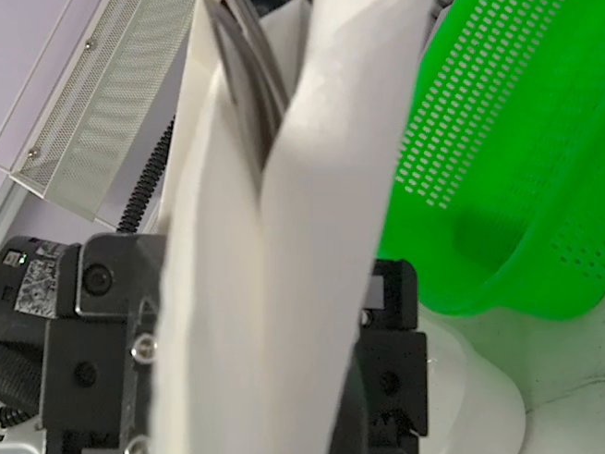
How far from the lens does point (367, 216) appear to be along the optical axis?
0.089m

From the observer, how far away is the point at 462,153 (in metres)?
0.610

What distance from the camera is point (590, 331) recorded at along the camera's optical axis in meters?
0.436

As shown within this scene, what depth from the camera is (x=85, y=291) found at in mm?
156

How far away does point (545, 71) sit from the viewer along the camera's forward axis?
0.592 m

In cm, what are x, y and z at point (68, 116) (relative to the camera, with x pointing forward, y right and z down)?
(71.9, -28.4, -12.4)

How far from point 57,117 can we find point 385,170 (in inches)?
27.89

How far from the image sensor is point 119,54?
611mm

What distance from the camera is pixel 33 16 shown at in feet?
2.353

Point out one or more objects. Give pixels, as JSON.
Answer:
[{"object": "utensils", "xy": [247, 77]}]

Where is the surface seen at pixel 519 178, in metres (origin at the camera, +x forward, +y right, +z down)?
(0.563, 0.186, -0.041)

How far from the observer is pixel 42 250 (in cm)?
23.0
